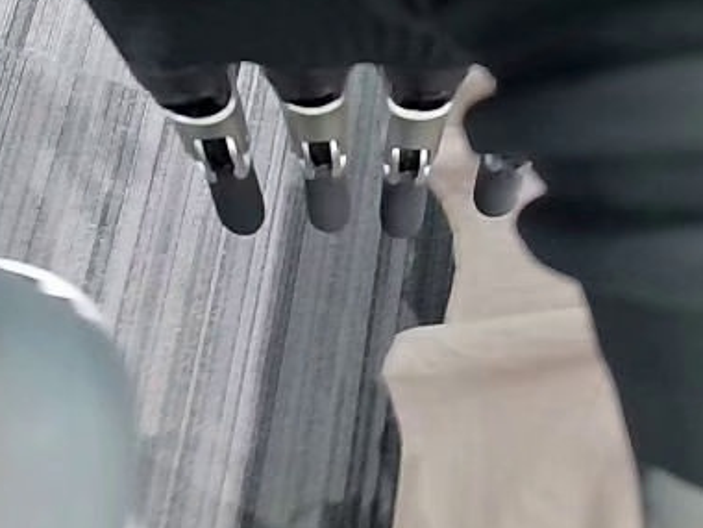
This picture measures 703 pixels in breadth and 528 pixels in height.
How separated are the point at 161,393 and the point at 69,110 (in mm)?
280

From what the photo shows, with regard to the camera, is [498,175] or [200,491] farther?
[200,491]

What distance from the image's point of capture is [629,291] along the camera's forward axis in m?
0.062

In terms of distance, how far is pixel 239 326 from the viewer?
54.3cm

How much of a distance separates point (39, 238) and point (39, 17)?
21.7cm

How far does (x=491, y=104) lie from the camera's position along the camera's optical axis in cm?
6.8

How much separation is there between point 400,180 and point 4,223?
455mm

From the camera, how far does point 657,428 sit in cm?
7.0

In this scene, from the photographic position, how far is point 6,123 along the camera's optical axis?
50.4 centimetres

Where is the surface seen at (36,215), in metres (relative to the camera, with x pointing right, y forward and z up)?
(-0.283, 0.500, 0.043)

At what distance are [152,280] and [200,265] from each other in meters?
0.046

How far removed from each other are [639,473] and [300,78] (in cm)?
10.5

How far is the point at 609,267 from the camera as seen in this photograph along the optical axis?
2.42 inches

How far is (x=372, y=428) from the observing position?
57.1 centimetres

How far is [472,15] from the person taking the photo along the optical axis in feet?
0.203

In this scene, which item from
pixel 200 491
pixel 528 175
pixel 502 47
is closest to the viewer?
pixel 502 47

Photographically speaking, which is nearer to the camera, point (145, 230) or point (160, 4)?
point (160, 4)

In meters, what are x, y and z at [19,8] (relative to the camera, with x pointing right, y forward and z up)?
(-0.316, 0.527, 0.243)

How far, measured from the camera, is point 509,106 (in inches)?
2.54

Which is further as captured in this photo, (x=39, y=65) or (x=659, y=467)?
(x=39, y=65)

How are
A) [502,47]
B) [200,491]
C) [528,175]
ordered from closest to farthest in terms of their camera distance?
[502,47] → [528,175] → [200,491]

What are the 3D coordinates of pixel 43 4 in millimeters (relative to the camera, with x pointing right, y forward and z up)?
(-298, 536, 250)
